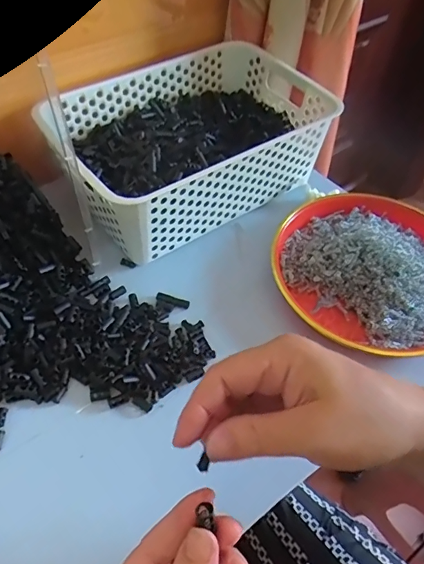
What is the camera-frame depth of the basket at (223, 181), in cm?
54.2
